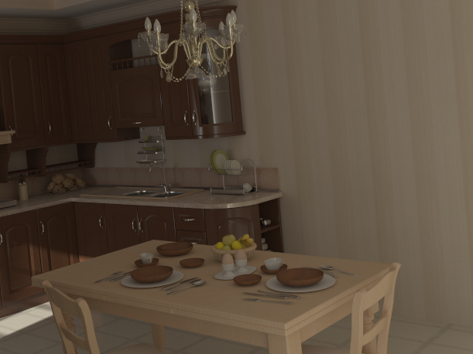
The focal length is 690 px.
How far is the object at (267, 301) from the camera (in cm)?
276.3
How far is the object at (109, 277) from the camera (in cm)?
338.1
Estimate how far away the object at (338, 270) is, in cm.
311.2
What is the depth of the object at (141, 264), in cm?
354.4
